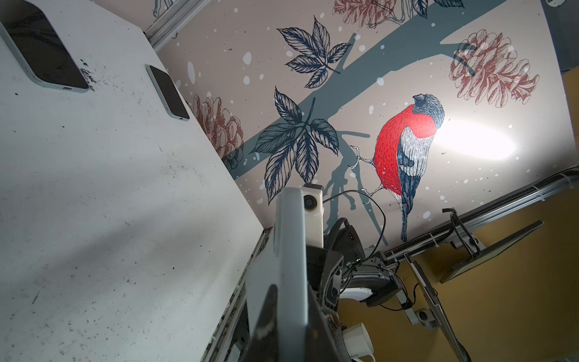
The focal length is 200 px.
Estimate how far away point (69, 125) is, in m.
0.309
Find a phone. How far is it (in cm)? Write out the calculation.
Pixel: (166, 88)
Opposite edges: (155, 67), (181, 120)
Apparent size = sqrt((181 - 155)**2 + (120 - 67)**2) = 59 px
Real size ~ 15.6 cm
Depth = focal length * real size / apparent size = 200 * 15.6 / 59 = 52.9 cm
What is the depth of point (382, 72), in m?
0.596
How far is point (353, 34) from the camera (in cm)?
58.8
